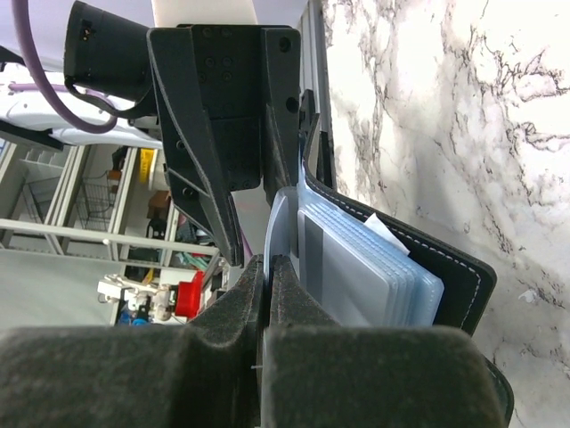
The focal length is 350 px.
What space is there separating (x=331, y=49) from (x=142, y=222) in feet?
7.06

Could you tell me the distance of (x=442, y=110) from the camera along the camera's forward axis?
0.807 feet

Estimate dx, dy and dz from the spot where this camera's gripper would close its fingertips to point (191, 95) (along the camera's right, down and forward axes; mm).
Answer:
(-43, -81, 28)

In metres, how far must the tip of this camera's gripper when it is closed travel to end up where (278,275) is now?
0.03

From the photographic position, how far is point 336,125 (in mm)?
414

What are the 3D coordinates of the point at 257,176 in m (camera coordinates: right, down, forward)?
(-0.020, -0.027, 0.235)

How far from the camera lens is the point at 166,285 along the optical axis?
1108 mm

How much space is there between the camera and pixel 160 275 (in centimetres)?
229.1

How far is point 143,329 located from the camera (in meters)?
0.03

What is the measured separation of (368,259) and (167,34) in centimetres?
14.3

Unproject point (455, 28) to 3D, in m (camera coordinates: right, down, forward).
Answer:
(0.119, -0.134, 0.245)

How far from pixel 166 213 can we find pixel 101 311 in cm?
78.6

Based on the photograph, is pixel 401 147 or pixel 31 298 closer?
pixel 401 147

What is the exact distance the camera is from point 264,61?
0.19 meters

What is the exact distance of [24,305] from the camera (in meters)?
2.19

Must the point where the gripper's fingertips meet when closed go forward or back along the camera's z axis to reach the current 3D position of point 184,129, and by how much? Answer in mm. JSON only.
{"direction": "forward", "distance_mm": 26}

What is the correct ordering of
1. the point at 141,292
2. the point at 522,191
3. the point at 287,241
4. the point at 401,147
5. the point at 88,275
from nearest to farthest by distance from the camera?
the point at 287,241
the point at 522,191
the point at 401,147
the point at 141,292
the point at 88,275

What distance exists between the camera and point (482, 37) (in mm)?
221

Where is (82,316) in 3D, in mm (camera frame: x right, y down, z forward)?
(-1354, 655, 2278)

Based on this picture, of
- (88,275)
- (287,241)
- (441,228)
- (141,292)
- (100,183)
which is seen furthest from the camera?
(88,275)

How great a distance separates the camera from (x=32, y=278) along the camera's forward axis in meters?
2.23

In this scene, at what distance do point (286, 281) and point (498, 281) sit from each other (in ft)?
0.45

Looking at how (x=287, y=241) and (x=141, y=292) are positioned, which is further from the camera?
(x=141, y=292)

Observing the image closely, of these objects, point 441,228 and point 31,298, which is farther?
point 31,298

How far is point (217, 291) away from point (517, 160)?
732mm

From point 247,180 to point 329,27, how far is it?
35.7cm

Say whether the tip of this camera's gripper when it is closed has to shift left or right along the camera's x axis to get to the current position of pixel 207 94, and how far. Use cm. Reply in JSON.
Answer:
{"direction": "left", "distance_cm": 4.0}
